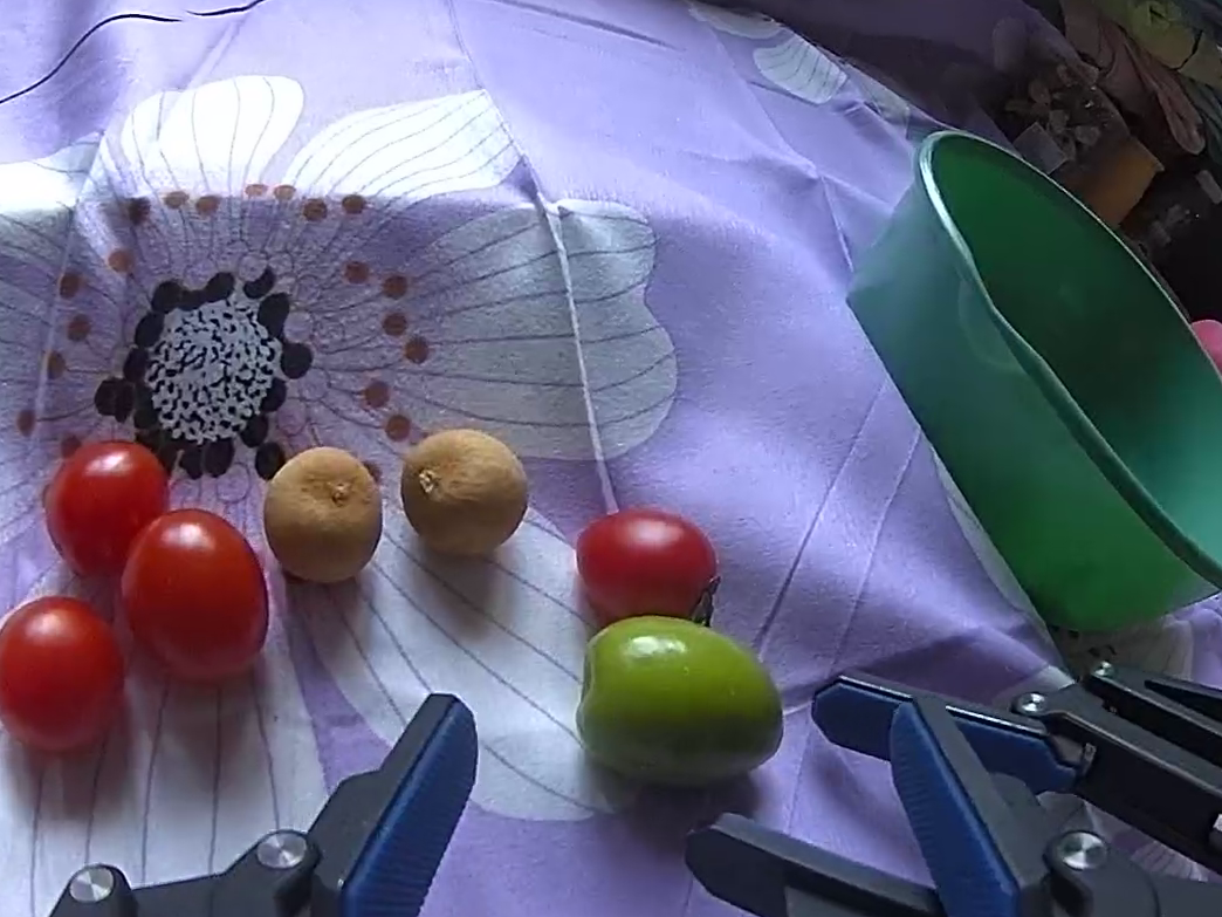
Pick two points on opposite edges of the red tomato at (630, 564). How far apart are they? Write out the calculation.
True size ≈ 3.0 cm
Edge pixels: (576, 570), (716, 557)
Size in pixels = √((716 − 576)² + (570 − 557)²) = 141 px
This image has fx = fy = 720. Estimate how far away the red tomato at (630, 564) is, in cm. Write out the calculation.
Depth = focal length × true size ÷ size in pixels = 720 × 3.0 ÷ 141 = 15.3 cm
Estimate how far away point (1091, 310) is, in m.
0.298
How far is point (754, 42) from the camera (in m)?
0.386
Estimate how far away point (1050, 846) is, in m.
0.078
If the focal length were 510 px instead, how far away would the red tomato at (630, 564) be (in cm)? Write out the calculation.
Depth = focal length × true size ÷ size in pixels = 510 × 3.0 ÷ 141 = 10.9 cm
